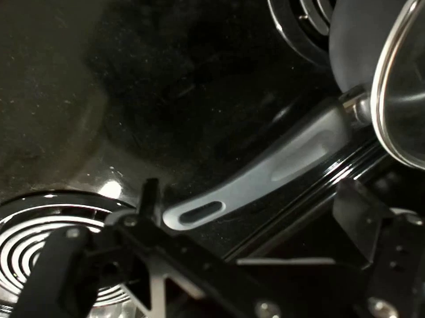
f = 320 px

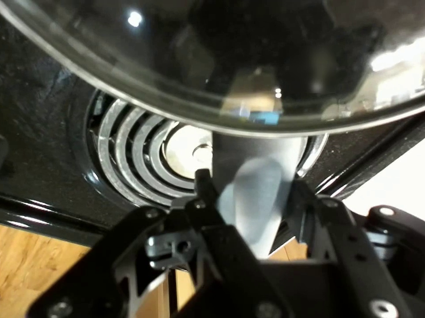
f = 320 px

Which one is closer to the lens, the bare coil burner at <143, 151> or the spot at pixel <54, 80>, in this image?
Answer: spot at pixel <54, 80>
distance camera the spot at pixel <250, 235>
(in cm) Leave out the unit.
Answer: 15.9
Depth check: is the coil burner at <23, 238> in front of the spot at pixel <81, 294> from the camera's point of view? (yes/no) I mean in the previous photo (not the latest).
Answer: No
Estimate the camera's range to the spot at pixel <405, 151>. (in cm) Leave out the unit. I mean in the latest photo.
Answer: 26.4
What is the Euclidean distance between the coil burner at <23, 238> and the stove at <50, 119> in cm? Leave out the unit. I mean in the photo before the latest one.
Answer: 16.3
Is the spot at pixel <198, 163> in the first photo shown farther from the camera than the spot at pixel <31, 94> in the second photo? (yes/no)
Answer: Yes
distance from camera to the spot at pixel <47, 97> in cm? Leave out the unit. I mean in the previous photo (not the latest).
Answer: 27.0
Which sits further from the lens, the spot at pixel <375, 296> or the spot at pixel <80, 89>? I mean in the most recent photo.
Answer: spot at pixel <80, 89>
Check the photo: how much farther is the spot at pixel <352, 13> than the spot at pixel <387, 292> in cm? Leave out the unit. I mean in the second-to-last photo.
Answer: 14.0
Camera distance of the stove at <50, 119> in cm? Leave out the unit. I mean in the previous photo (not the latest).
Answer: 28.4
